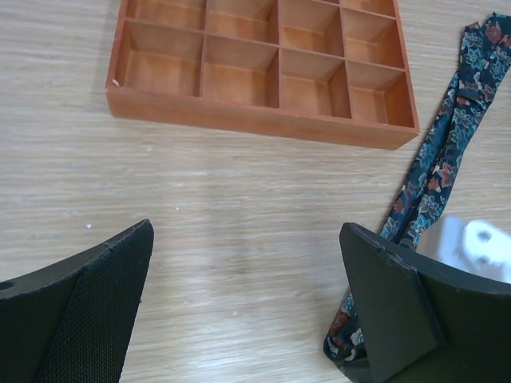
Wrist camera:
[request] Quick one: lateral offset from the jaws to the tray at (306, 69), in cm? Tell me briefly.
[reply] Maybe 6.8 cm to the right.
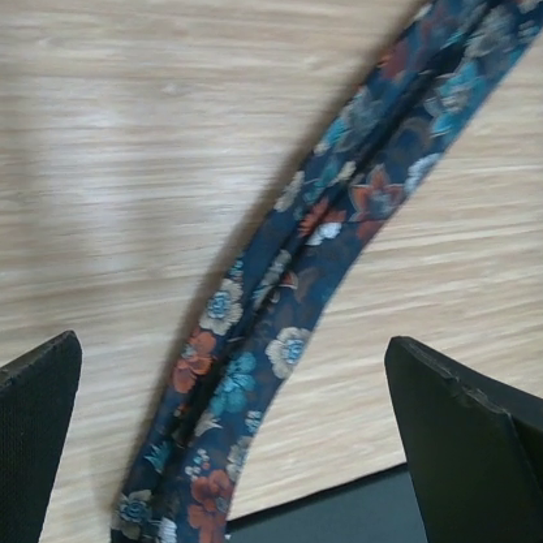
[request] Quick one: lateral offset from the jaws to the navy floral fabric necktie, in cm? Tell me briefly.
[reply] Maybe 10.9 cm to the right.
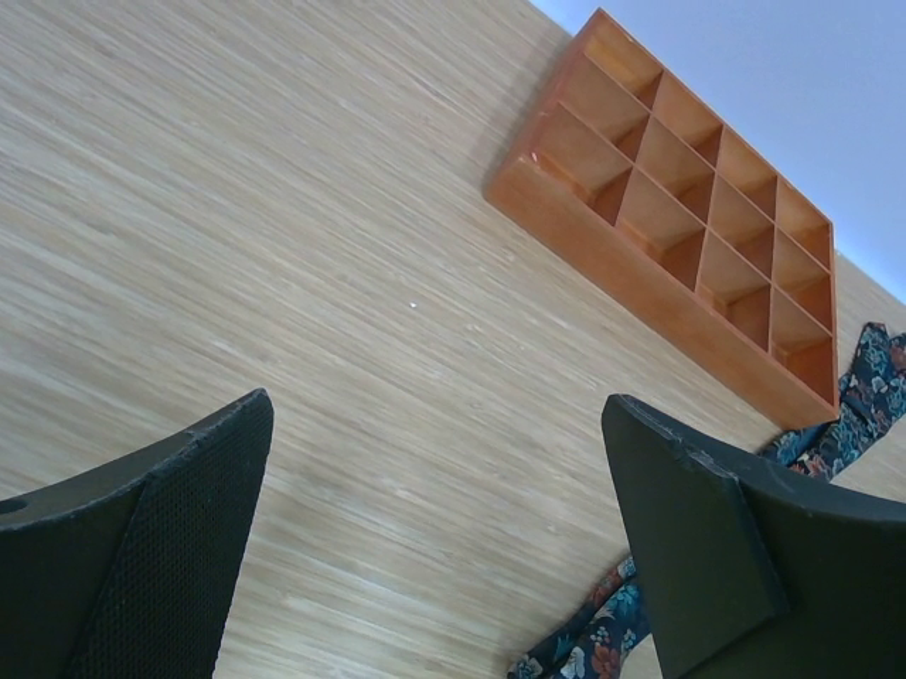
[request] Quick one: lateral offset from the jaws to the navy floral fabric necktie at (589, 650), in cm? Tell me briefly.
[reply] Maybe 7.7 cm to the right.
